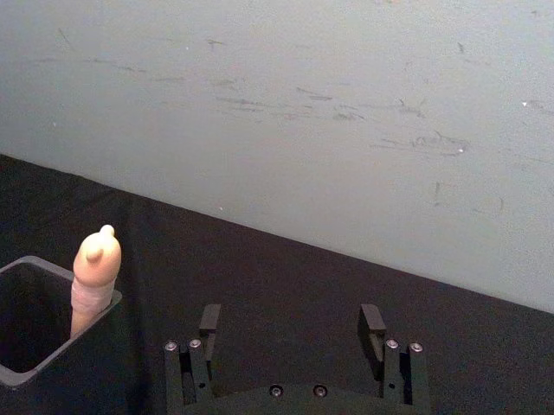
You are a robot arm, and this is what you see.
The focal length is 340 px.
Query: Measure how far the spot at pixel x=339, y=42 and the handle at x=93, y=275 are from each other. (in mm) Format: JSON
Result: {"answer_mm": 304}
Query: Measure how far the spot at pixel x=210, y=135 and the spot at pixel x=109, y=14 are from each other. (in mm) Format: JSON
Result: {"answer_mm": 186}
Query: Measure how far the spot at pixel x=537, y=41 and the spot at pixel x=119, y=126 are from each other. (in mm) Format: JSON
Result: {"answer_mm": 476}
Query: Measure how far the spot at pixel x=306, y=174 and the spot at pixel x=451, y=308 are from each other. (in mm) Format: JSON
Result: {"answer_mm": 211}
